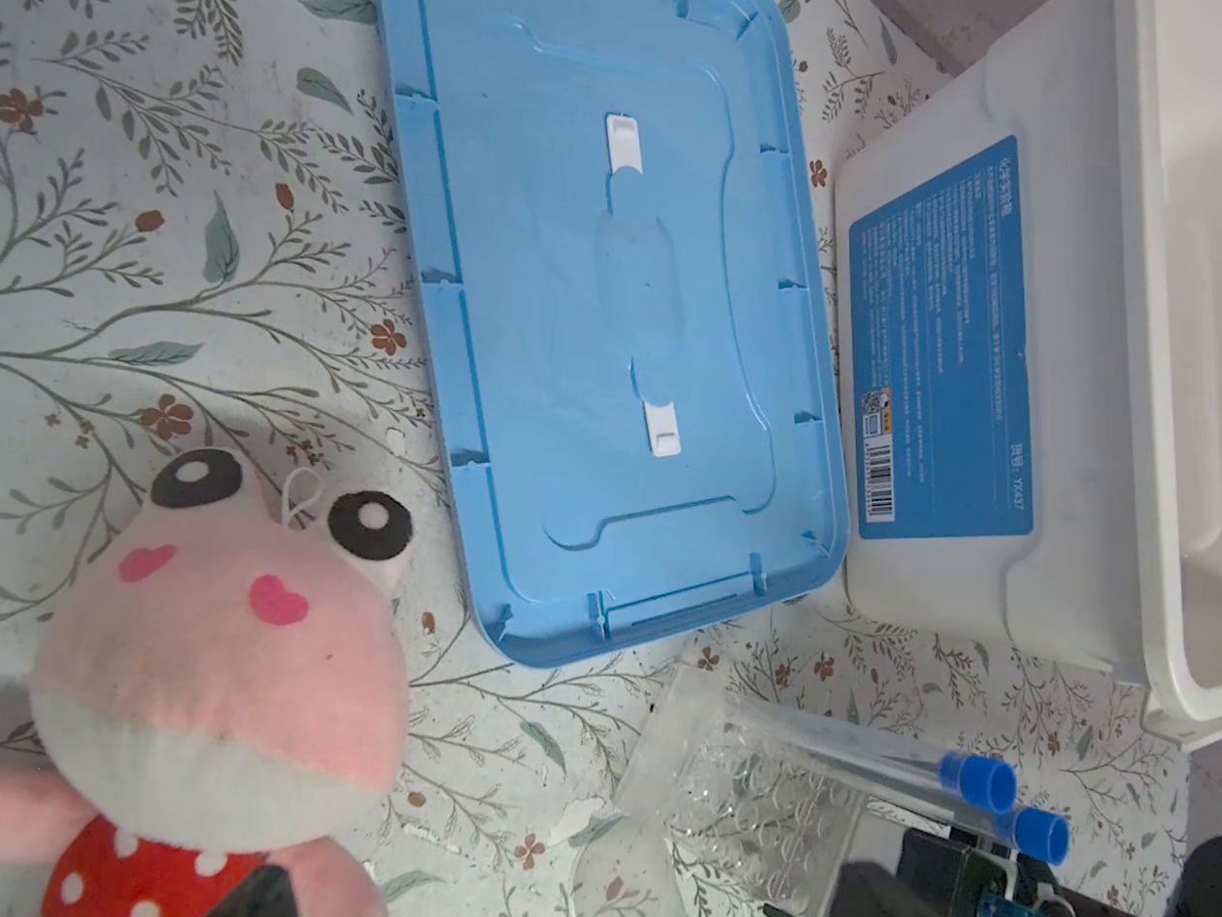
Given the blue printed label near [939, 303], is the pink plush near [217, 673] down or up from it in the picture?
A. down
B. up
A. down
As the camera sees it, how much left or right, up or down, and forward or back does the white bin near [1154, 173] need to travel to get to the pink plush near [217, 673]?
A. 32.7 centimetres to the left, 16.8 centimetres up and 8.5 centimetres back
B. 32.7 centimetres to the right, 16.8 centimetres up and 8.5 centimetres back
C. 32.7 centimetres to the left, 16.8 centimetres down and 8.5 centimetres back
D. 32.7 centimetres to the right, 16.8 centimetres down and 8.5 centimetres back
C. 32.7 centimetres to the left, 16.8 centimetres down and 8.5 centimetres back
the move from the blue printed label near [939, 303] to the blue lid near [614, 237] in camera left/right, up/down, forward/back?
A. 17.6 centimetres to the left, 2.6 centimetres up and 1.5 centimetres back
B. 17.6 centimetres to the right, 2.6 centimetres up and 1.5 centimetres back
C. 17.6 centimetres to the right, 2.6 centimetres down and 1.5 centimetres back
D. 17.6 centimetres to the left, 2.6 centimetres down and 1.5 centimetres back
A. 17.6 centimetres to the left, 2.6 centimetres up and 1.5 centimetres back
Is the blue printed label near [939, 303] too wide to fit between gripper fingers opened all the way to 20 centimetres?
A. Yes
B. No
B. No
